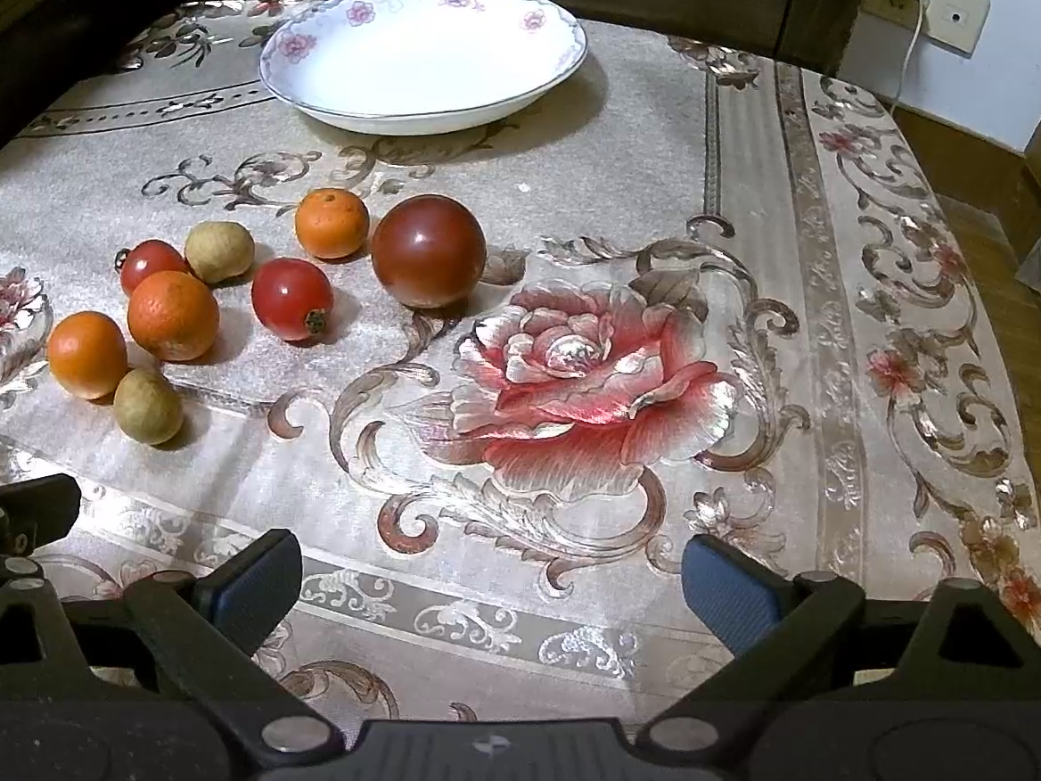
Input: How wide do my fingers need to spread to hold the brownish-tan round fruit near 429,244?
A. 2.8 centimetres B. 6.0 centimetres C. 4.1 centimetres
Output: C
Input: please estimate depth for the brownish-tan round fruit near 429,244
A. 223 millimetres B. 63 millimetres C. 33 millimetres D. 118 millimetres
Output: A
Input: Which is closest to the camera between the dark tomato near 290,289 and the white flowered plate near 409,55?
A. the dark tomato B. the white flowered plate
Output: A
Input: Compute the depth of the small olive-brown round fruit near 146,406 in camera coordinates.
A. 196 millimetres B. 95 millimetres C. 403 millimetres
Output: A
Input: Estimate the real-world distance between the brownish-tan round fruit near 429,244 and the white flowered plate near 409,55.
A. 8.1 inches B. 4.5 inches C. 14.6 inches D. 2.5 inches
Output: A
